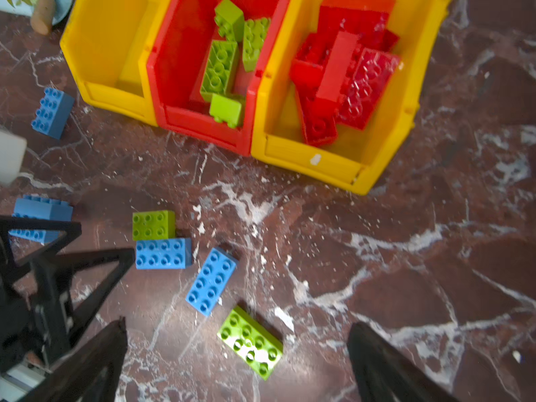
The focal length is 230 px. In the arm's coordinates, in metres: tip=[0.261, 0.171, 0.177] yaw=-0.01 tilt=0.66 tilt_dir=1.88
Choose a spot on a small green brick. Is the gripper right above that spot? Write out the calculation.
Small green brick: at (243, 334)
Going straight down, the gripper lands at: (267, 273)
Gap right in the image ≈ -0.025 m
Gap up in the image ≈ -0.054 m
Image right, in the arm's axes = (cos(yaw), sin(yaw)) = (cos(-0.01), sin(-0.01)) = (1.000, -0.010)
Image up, in the arm's axes = (-sin(yaw), cos(yaw)) = (0.010, 1.000)
Move = gap right × image right + gap up × image up = -0.025 × (1.000, -0.010) + (-0.054) × (0.010, 1.000) = (-0.026, -0.054) m
Target = tip + move = (0.261, 0.171) + (-0.026, -0.054) = (0.235, 0.117) m
Distance to move = √((-0.026)² + (-0.054)²) = 0.060 m
Lined up (within 0.02 m)? 0.060 ≥ 0.02, so no
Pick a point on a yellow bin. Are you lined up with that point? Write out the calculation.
Yellow bin: at (348, 163)
Going straight down, the gripper lands at: (267, 273)
Gap right in the image ≈ 0.081 m
Gap up in the image ≈ 0.100 m
Image right, in the arm's axes = (cos(yaw), sin(yaw)) = (cos(-0.01), sin(-0.01)) = (1.000, -0.010)
Image up, in the arm's axes = (-sin(yaw), cos(yaw)) = (0.010, 1.000)
Move = gap right × image right + gap up × image up = 0.081 × (1.000, -0.010) + 0.100 × (0.010, 1.000) = (0.082, 0.099) m
Target = tip + move = (0.261, 0.171) + (0.082, 0.099) = (0.343, 0.270) m
Distance to move = √(0.082² + 0.099²) = 0.129 m
Lined up (within 0.02 m)? 0.129 ≥ 0.02, so no
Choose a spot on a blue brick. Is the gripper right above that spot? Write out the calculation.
Blue brick: at (219, 267)
Going straight down, the gripper lands at: (267, 273)
Gap right in the image ≈ -0.052 m
Gap up in the image ≈ 0.008 m
Image right, in the arm's axes = (cos(yaw), sin(yaw)) = (cos(-0.01), sin(-0.01)) = (1.000, -0.010)
Image up, in the arm's axes = (-sin(yaw), cos(yaw)) = (0.010, 1.000)
Move = gap right × image right + gap up × image up = -0.052 × (1.000, -0.010) + 0.008 × (0.010, 1.000) = (-0.052, 0.009) m
Target = tip + move = (0.261, 0.171) + (-0.052, 0.009) = (0.209, 0.180) m
Distance to move = √((-0.052)² + 0.009²) = 0.053 m
Lined up (within 0.02 m)? 0.053 ≥ 0.02, so no
